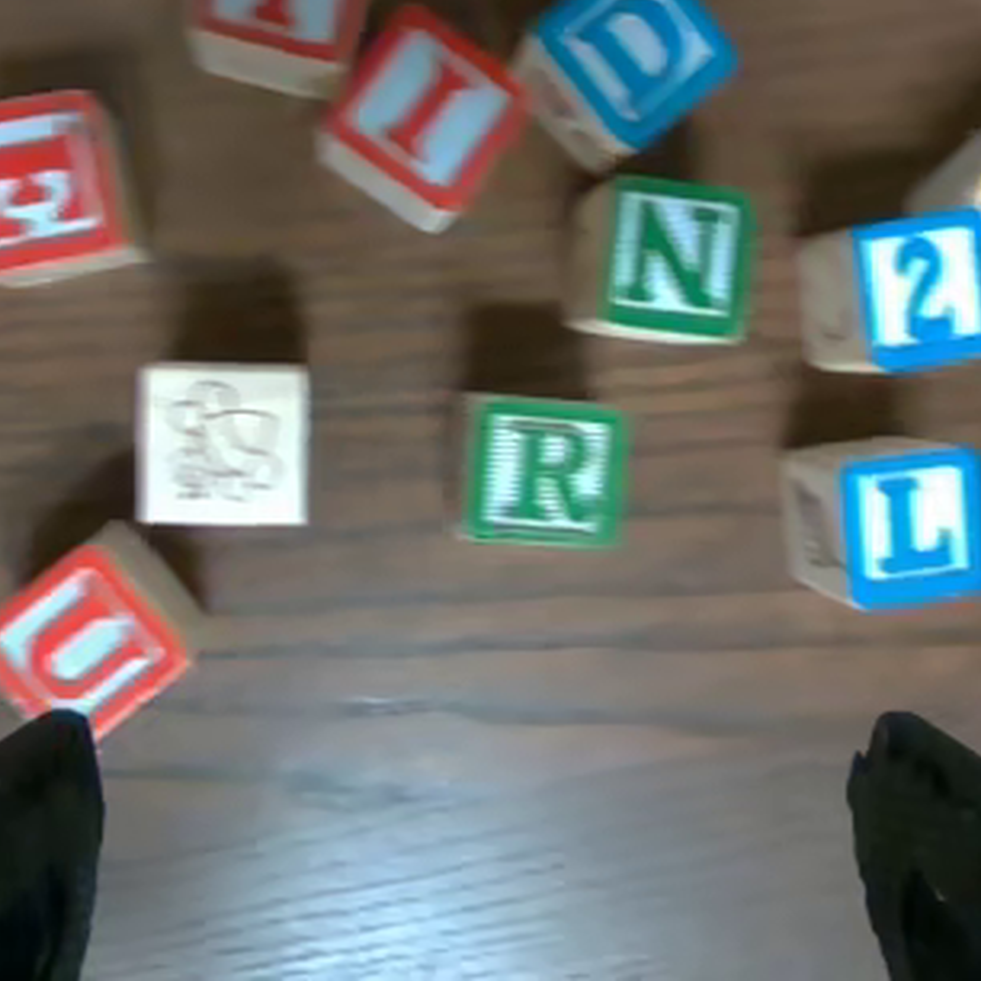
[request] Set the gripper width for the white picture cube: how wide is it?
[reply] about 3.2cm
